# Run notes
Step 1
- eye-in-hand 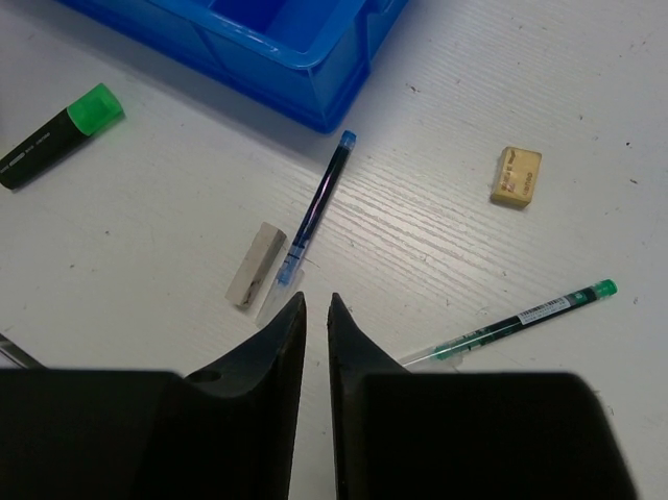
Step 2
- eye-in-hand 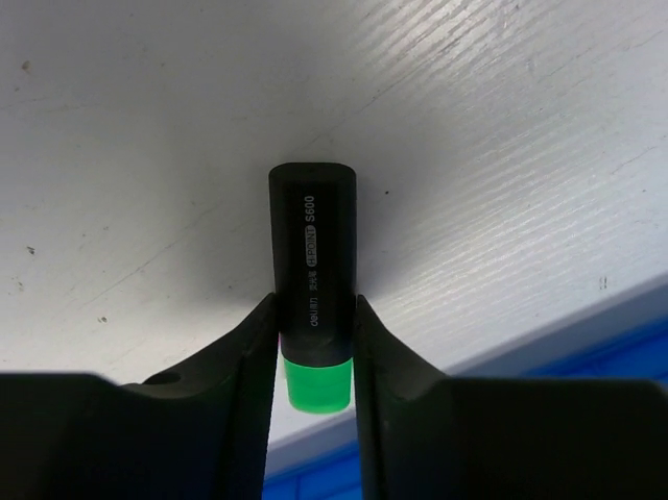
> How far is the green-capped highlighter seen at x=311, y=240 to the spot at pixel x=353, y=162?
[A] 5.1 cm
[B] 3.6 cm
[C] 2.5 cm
C
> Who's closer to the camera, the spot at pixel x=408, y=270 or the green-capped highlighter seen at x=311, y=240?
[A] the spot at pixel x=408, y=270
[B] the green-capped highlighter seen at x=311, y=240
B
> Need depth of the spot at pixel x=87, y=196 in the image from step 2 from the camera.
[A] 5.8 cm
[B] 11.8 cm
B
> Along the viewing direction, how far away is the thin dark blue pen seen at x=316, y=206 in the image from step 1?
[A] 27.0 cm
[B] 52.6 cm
A
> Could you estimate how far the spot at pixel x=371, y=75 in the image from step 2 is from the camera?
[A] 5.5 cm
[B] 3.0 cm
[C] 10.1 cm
C
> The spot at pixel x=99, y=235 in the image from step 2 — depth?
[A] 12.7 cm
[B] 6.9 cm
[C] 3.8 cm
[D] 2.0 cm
A
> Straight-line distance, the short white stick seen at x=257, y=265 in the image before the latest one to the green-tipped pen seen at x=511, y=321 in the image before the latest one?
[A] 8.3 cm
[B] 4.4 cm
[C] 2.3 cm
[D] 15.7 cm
D
